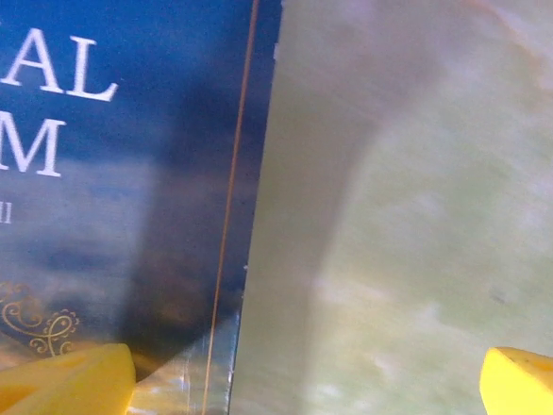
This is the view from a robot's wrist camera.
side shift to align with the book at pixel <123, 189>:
45 millimetres to the left
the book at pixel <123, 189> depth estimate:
90 millimetres
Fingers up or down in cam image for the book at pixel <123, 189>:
up
